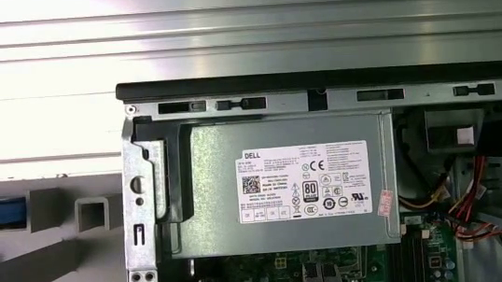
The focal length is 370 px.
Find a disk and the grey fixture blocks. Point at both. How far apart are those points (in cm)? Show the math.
Disk: pixel (10, 212), depth ≈ 31.0 cm
Grey fixture blocks: pixel (47, 208), depth ≈ 34.3 cm
Difference in the image plane ≈ 0.9 cm
Depth difference = 34.3 − 31.0 = 3.3 cm
Total distance = √(difference in the image plane² + depth difference²) = √(0.9² + 3.3²) = 3.4 cm
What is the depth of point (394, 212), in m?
0.216
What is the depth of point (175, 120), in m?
0.208
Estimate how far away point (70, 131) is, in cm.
37.1
